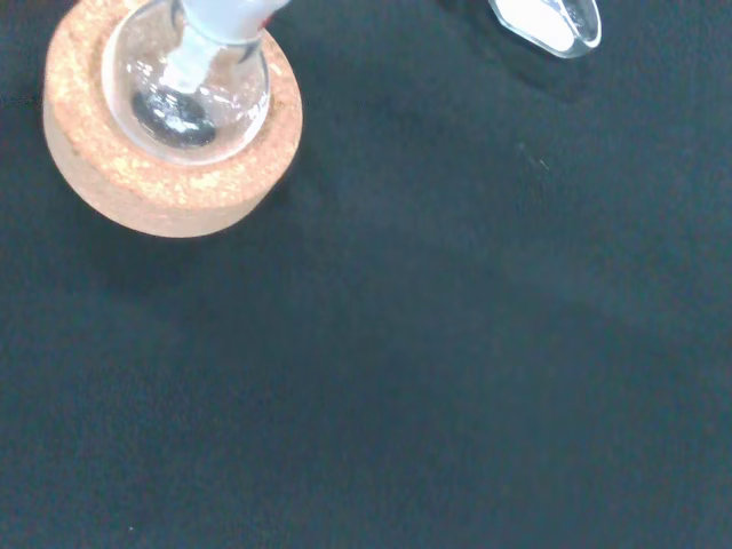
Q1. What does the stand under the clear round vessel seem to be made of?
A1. cork

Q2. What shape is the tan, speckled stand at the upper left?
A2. It is a thick round ring.

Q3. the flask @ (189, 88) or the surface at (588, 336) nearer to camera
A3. flask @ (189, 88)

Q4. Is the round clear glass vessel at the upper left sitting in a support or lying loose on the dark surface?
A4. sitting in a support

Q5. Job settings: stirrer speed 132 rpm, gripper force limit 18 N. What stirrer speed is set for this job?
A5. 132 rpm

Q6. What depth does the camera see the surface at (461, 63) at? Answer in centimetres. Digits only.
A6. 31.7

